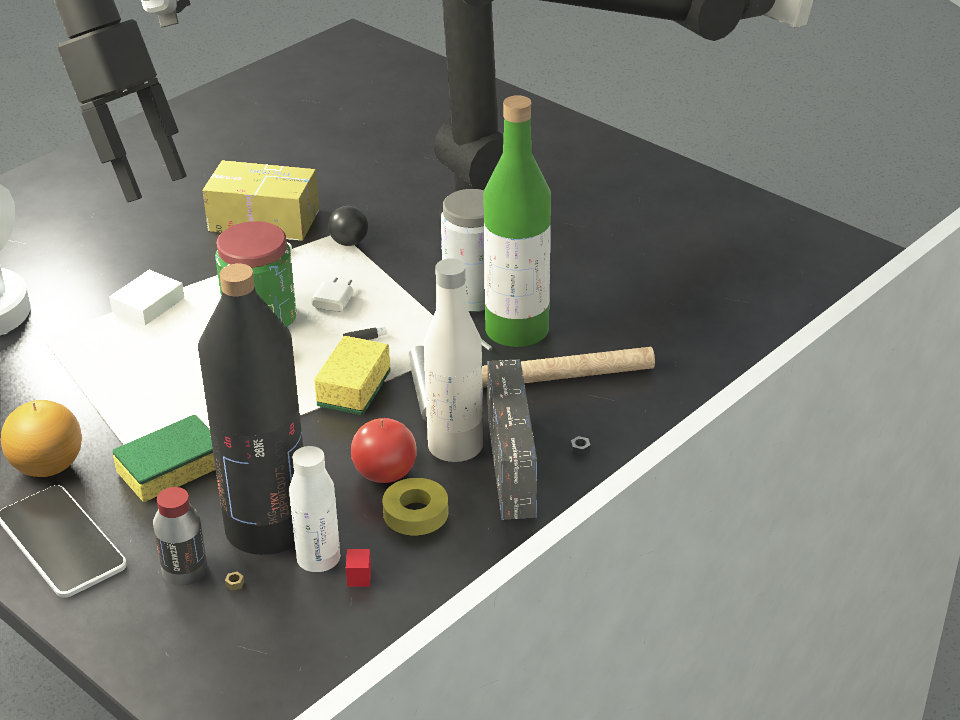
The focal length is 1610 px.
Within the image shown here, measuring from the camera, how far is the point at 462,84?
192.9 centimetres

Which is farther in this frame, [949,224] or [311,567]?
[949,224]

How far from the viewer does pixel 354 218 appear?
2.03 meters

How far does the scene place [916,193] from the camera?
12.091 ft

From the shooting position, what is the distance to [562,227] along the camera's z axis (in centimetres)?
209.5

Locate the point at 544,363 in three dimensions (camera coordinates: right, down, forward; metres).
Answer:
(0.073, 0.004, 1.817)

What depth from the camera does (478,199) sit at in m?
1.89

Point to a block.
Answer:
[358, 567]

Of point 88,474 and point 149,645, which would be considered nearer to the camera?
point 149,645

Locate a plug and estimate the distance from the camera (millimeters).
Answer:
[367, 333], 1891 millimeters

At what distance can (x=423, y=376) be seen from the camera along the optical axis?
1799 millimetres

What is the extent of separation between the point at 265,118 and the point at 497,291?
2.145 ft

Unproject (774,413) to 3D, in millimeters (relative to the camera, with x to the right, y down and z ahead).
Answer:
(288, 52, 1573)

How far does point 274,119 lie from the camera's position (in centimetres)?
233.9

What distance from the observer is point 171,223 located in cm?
211.5

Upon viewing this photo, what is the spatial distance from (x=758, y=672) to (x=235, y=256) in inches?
30.05

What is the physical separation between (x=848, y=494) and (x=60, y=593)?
865 millimetres

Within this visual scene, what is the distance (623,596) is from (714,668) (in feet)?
0.96

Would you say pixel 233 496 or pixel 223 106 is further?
pixel 223 106
